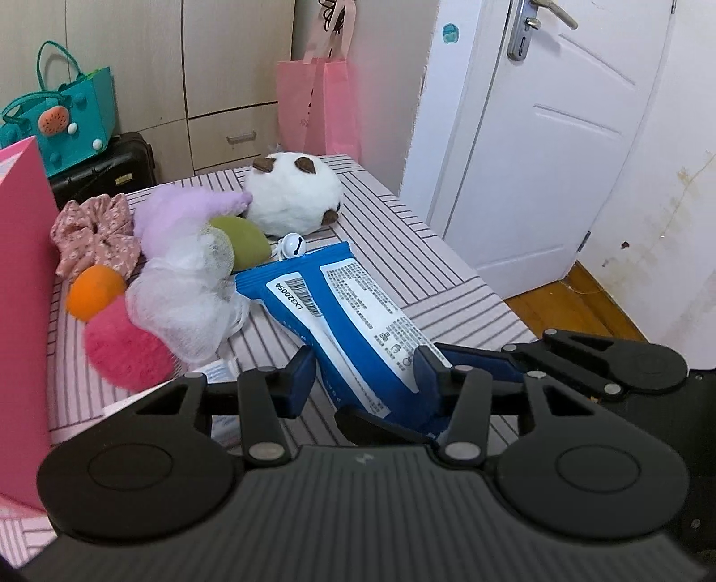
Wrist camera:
### For this image, determine the depth of the point at (632, 223).
[1] 2.046 m
[2] 9.255 m
[3] 0.962 m
[4] 4.351 m
[3] 0.962 m

### Camera distance of the point at (221, 64)?
[1] 0.464 m
[2] 1.310 m
[3] 0.779 m
[4] 2.203 m
[3] 0.779 m

### Please give distance of the point at (632, 223) from the point at (221, 64).
[1] 0.751 m
[2] 3.107 m
[3] 1.527 m
[3] 1.527 m

### Is the point at (510, 279) further back in the scene than the point at (454, 388)?
[1] Yes
[2] No
[1] Yes

### When you look at this picture and think about how far things are from the camera, which would you say is nearer, the point at (102, 246) or the point at (620, 191)?
[1] the point at (620, 191)
[2] the point at (102, 246)
[2] the point at (102, 246)

### how far is the point at (510, 279) from the point at (454, 388) in real life
[1] 2.160 m
[2] 1.060 m
[3] 0.255 m
[4] 0.520 m
[2] 1.060 m

### how far away is the point at (532, 211) from the camera in this shot
[1] 0.841 m
[2] 1.812 m
[1] 0.841 m

### Quick check: how far is the point at (620, 191) from the point at (532, 211)?
[1] 0.538 m
[2] 1.000 m
[3] 0.289 m
[1] 0.538 m

